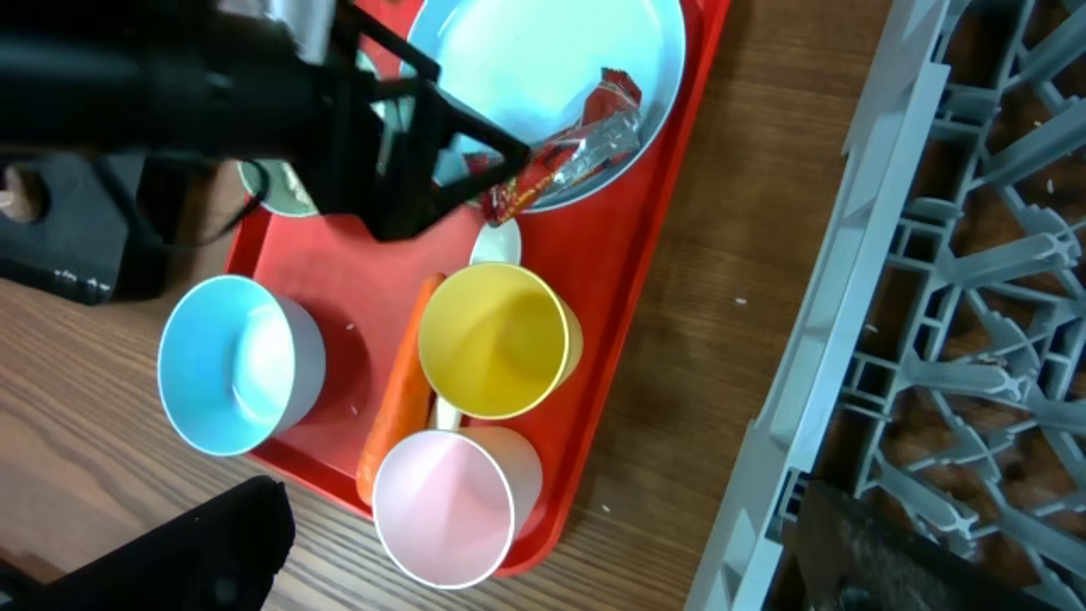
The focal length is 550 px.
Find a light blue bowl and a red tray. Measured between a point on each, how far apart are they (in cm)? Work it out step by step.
Light blue bowl: pixel (243, 345), depth ~ 41.3 cm
Red tray: pixel (352, 277), depth ~ 39.1 cm
Gap in the image plane ~ 10.3 cm
Depth gap = 41.3 - 39.1 = 2.2 cm
Total distance = sqrt(gap in the image plane**2 + depth gap**2) = sqrt(10.3**2 + 2.2**2) = 10.5 cm
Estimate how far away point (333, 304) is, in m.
0.394
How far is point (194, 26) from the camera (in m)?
0.195
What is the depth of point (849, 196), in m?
0.251
